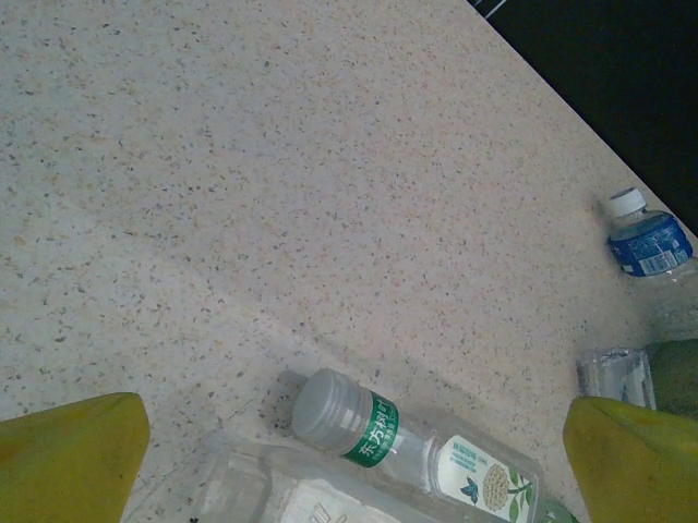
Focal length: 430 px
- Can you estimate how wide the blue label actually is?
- 4.6 cm
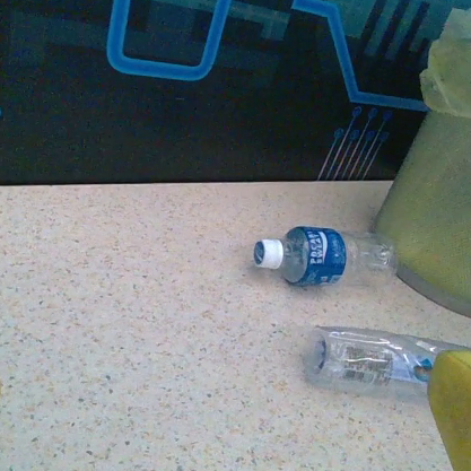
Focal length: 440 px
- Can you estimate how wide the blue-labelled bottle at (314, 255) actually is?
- 5.9 cm
